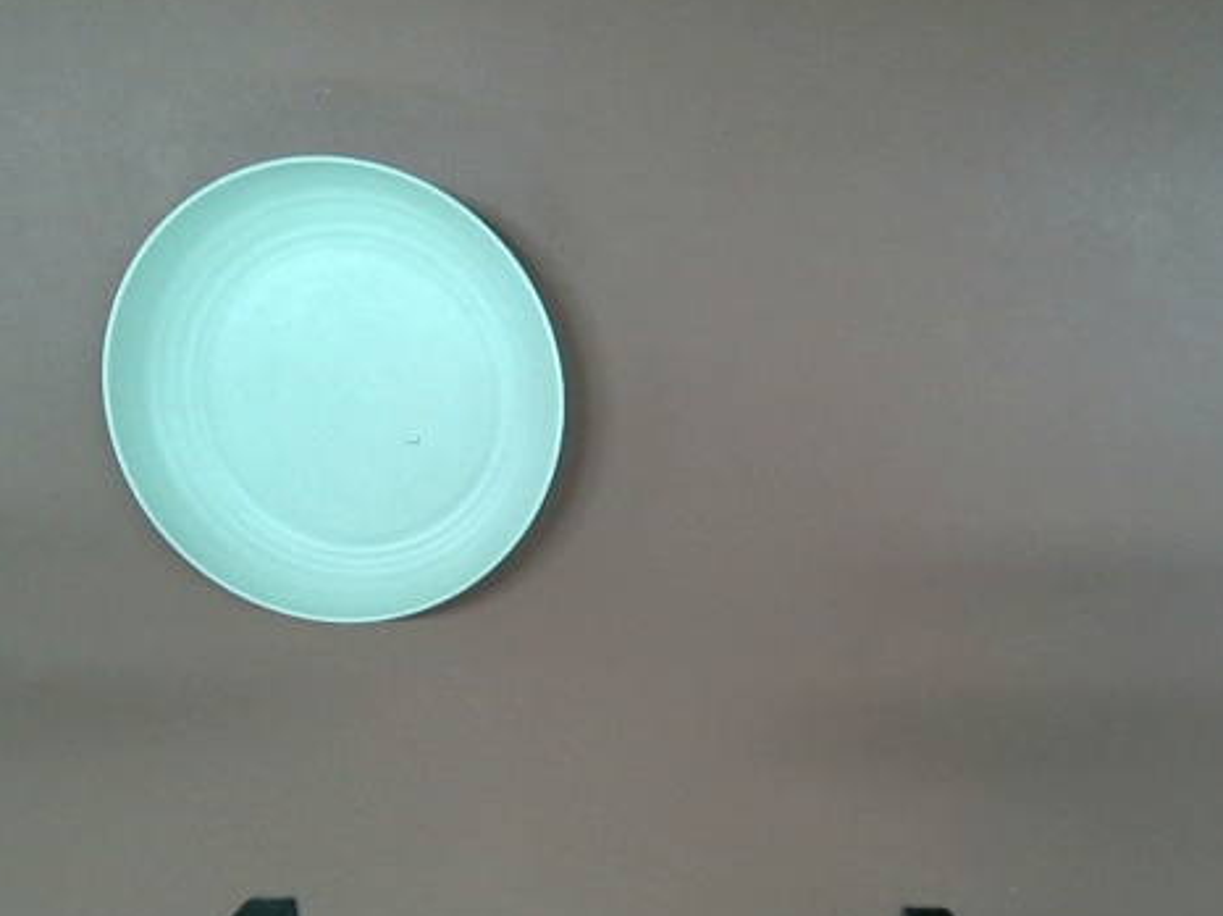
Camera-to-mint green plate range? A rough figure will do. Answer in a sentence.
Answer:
The distance between the camera and the mint green plate comes out to 51 cm.
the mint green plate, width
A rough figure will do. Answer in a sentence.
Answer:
The physical width of the mint green plate comes out to 23 cm.
